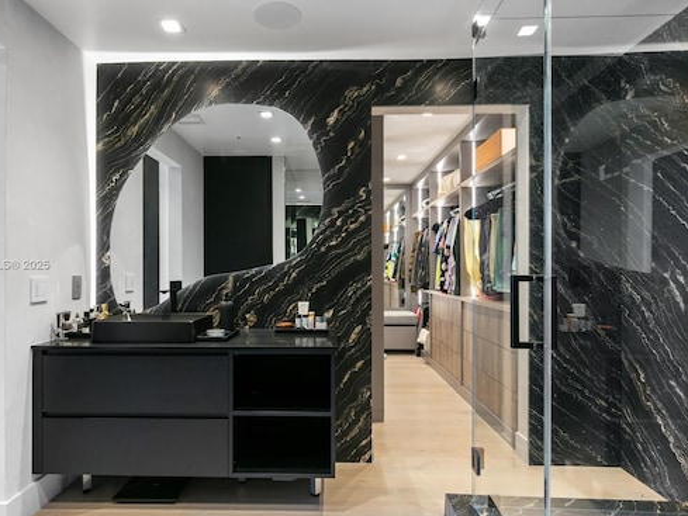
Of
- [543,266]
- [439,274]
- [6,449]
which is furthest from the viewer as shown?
[439,274]

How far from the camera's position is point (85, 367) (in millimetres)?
2513

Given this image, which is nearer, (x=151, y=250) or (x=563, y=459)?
(x=563, y=459)

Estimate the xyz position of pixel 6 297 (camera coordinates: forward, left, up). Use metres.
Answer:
(2.32, 1.53, -0.18)

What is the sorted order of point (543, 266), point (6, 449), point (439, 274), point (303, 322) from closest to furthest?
point (543, 266), point (6, 449), point (303, 322), point (439, 274)

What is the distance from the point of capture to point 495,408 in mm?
2398

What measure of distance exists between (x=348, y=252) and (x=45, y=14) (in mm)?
2007

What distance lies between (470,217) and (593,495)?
150 centimetres

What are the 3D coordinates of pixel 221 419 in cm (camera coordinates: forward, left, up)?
(252, 60, -79)

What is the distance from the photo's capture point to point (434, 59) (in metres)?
3.21

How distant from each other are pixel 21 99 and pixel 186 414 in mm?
1706

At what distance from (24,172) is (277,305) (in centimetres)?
151

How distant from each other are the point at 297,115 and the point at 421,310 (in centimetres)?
416

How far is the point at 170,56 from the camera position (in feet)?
10.2

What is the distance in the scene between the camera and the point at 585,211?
2611 millimetres

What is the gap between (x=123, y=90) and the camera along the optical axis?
123 inches

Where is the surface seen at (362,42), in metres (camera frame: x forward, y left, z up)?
(2.94, -0.10, 1.19)

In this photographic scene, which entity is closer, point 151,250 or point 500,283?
point 500,283

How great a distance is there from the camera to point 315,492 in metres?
2.71

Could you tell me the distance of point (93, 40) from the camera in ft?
9.37

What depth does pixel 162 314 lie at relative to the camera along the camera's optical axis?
3.07m

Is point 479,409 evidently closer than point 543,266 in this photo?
No

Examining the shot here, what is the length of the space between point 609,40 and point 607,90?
0.22 m
